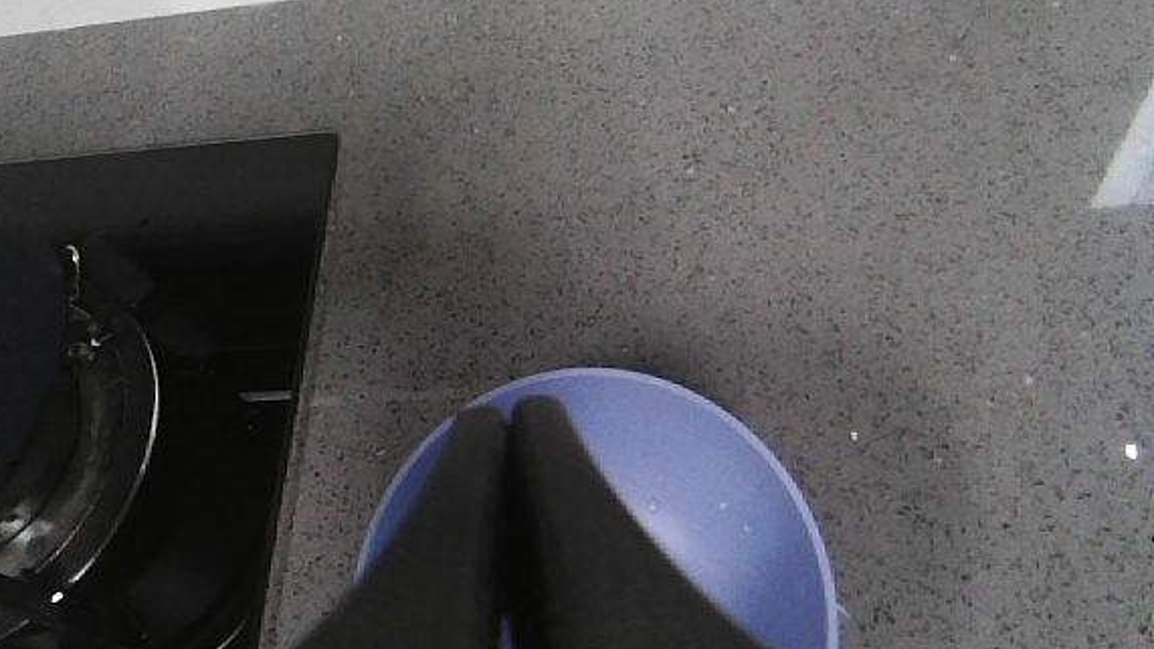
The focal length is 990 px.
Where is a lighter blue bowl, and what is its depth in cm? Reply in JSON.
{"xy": [690, 470], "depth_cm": 34.9}
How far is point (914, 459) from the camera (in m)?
0.374
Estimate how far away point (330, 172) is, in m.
0.508
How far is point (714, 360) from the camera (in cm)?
41.3
